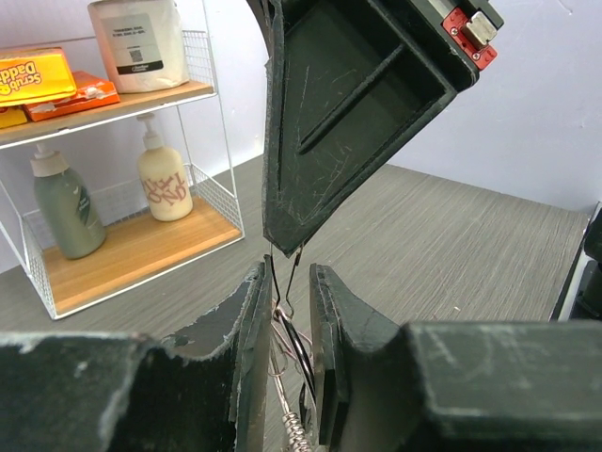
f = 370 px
The spot at [40, 85] or the spot at [503, 62], which one's closer? Answer in a sentence.
Answer: The spot at [40, 85] is in front.
Along the viewing direction, how far away is the spot at [63, 41]? Answer in a sentence.
Answer: It's 55.0 cm away.
Looking at this photo, what's the depth of the spot at [88, 140]? Answer in a sentence.
Answer: That's 63.1 cm.
